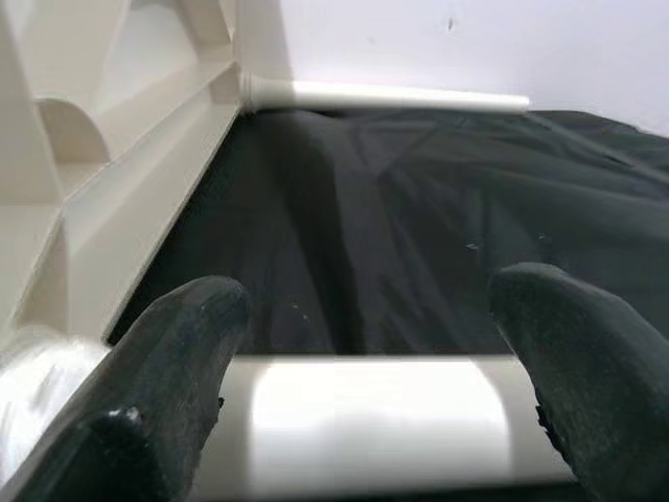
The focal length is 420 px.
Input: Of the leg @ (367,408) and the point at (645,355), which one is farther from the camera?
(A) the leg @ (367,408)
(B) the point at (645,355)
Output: (A) the leg @ (367,408)
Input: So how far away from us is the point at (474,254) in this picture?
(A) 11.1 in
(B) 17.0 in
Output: (A) 11.1 in
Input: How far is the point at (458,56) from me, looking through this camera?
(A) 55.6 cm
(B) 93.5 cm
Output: (A) 55.6 cm
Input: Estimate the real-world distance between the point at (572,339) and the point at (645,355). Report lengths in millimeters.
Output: 12 mm
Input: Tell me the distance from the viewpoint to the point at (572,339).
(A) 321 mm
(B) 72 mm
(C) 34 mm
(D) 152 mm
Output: (B) 72 mm
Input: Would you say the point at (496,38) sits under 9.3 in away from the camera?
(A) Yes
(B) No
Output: (B) No
